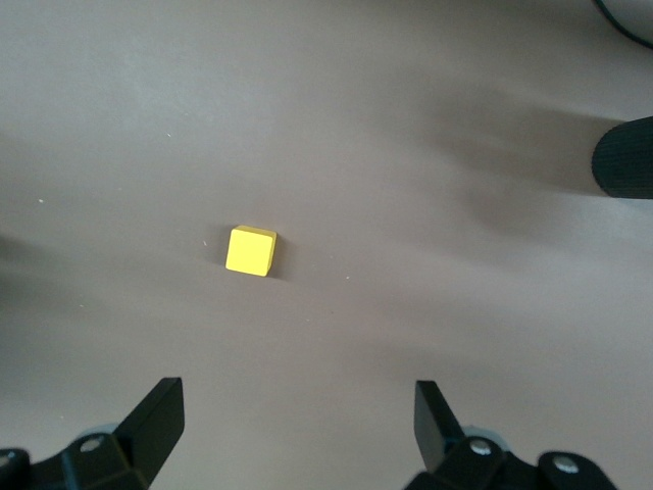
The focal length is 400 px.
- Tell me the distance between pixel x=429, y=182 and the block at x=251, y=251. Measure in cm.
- 24.1 cm.
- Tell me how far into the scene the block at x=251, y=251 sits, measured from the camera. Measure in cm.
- 47.4 cm.
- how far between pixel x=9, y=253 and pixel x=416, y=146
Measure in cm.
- 55.9 cm.
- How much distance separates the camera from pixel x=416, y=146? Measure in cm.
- 50.0 cm.
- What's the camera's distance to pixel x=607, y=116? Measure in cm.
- 49.2 cm.
